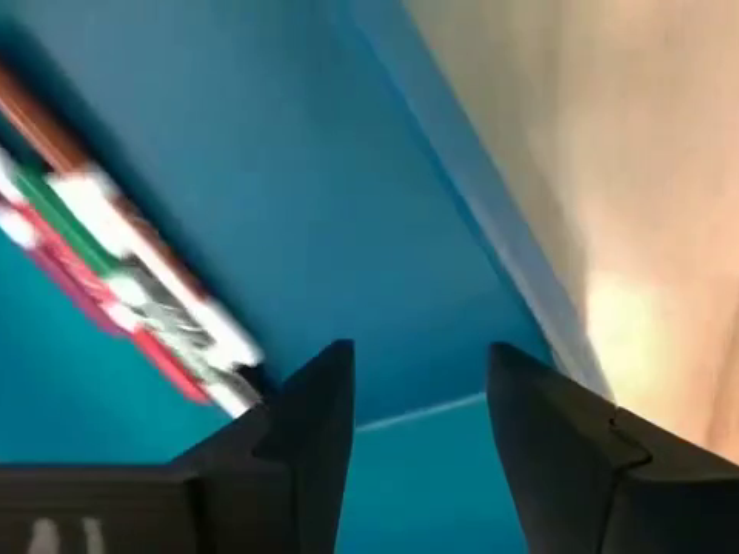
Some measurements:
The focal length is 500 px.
Of pixel (90, 137) and pixel (39, 450), which sits deeper in the scene?
pixel (39, 450)

Is the camera more than 36 cm away from pixel (687, 394)?
no

Pixel (548, 102) — depth? (in centimeters)
12.9 cm

I'd like the distance from the camera to pixel (59, 313). (in centimeters)
22.0 cm

Which one is more in the foreground, pixel (45, 411) or pixel (40, 257)?
pixel (40, 257)

Work out how far pixel (39, 450) is from pixel (40, 257). (in centimeters)
9.5 cm

